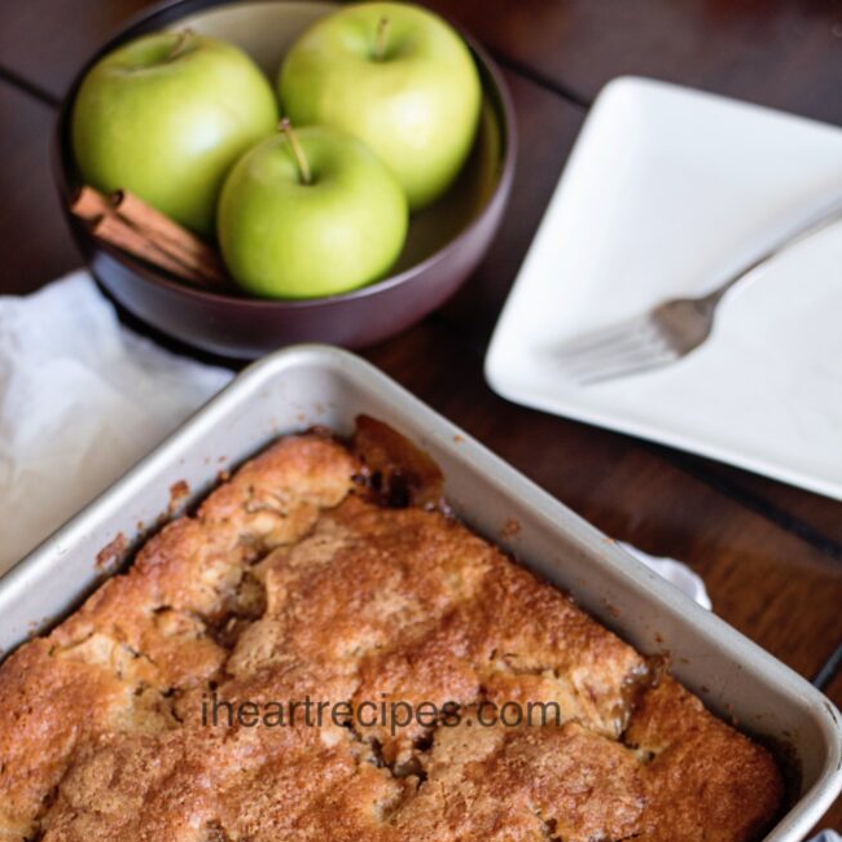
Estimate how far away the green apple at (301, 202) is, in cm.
74.5
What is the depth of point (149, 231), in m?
0.768
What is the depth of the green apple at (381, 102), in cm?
77.8
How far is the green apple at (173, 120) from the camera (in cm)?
76.8
